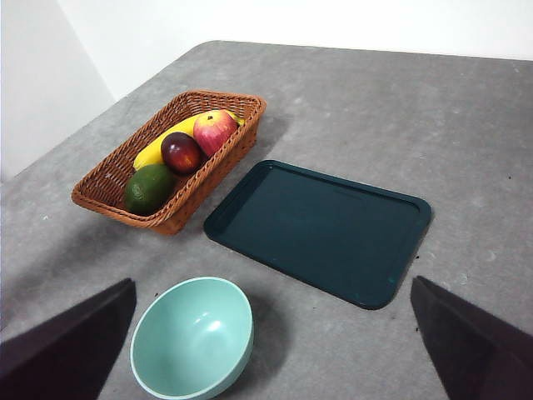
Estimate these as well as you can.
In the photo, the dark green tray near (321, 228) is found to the right of the gripper.
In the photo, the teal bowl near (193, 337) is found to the left of the gripper.
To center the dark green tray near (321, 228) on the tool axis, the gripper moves 6.2 cm right and 13.6 cm down.
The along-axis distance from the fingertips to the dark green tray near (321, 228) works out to 32.6 cm.
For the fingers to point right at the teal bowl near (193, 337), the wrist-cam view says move down.
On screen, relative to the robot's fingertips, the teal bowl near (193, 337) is lower.
